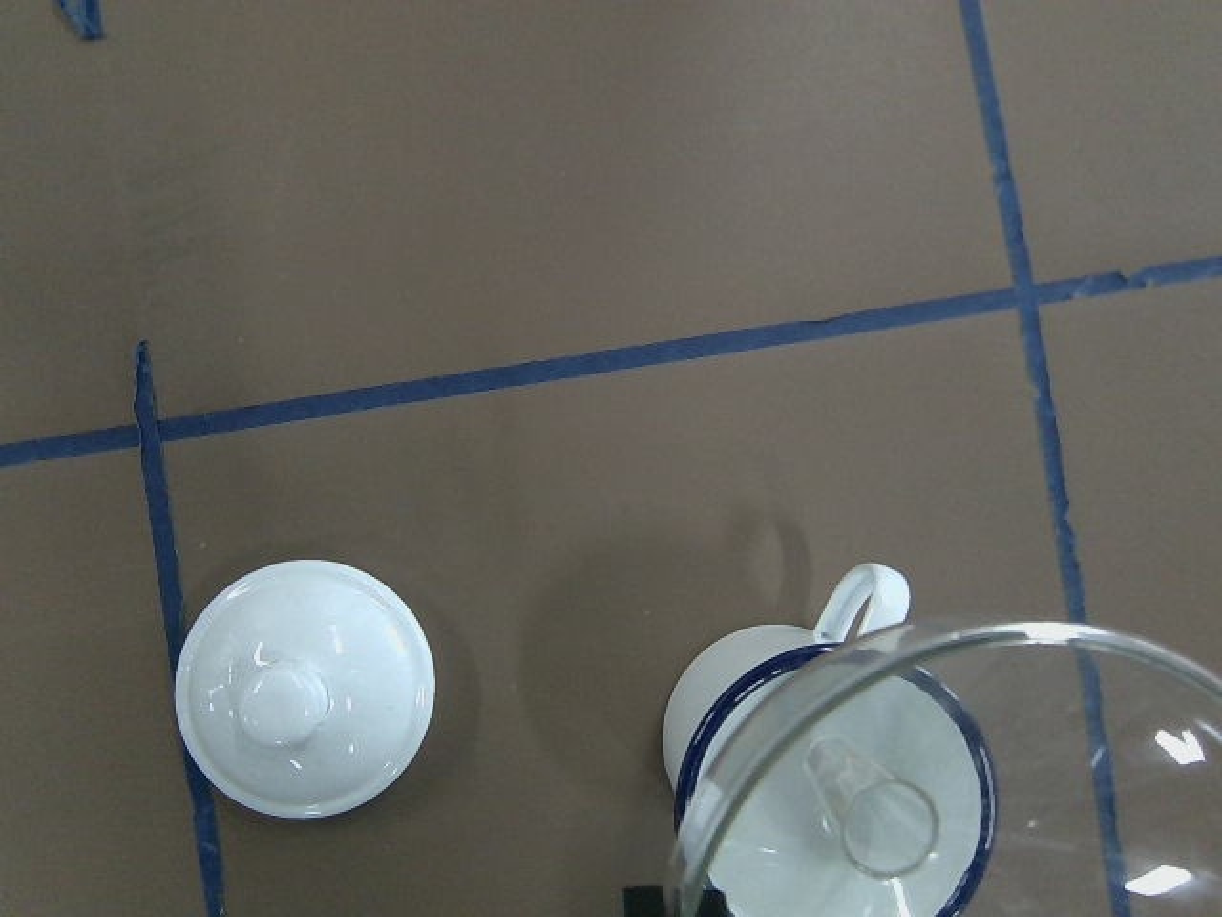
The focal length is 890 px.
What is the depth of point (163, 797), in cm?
38.3
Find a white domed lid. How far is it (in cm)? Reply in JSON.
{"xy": [302, 688], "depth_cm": 34.2}
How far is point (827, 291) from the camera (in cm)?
40.6
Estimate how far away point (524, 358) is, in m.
0.398
